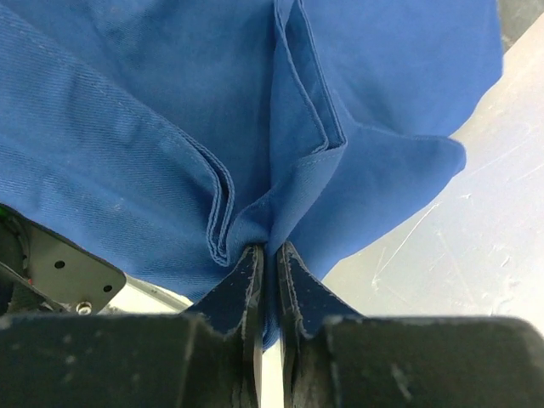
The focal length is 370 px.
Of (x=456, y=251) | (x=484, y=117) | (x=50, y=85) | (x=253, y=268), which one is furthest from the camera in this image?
(x=484, y=117)

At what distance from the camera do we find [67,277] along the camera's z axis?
0.833 feet

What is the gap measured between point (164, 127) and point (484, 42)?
0.389 metres

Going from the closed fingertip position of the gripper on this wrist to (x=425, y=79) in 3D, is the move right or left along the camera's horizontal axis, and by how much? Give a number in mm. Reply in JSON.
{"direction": "right", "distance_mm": 151}

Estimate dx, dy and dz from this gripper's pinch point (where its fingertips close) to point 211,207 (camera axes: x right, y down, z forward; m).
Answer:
(-0.025, -0.016, 0.005)

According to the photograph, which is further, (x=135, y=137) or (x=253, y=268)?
(x=135, y=137)

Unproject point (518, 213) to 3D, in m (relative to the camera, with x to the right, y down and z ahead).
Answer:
(0.250, 0.010, 0.369)

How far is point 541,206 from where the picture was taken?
1.183ft

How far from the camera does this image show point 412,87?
349mm

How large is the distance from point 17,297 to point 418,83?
1.169ft

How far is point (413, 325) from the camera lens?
0.106ft

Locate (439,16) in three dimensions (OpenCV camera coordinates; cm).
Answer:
(15.6, -17.4, 33.8)

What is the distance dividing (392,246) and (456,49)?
0.217m

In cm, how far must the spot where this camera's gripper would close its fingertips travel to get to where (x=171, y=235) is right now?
4.2

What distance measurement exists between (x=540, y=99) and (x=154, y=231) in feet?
1.548

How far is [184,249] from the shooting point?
6.16 inches

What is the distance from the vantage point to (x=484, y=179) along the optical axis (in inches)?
16.02

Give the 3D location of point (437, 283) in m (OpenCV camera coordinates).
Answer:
(0.169, 0.081, 0.373)

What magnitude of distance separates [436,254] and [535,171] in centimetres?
13.6

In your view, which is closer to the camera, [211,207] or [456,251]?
[211,207]

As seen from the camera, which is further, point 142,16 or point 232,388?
point 142,16

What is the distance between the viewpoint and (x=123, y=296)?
0.295 metres

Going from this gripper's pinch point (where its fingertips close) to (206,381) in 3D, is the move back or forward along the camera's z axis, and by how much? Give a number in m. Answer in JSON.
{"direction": "back", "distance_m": 0.116}

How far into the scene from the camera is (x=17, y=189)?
0.462ft

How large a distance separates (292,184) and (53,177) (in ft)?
0.309

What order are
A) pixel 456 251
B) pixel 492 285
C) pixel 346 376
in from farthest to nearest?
pixel 456 251 → pixel 492 285 → pixel 346 376

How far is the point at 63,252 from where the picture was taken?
0.803 feet
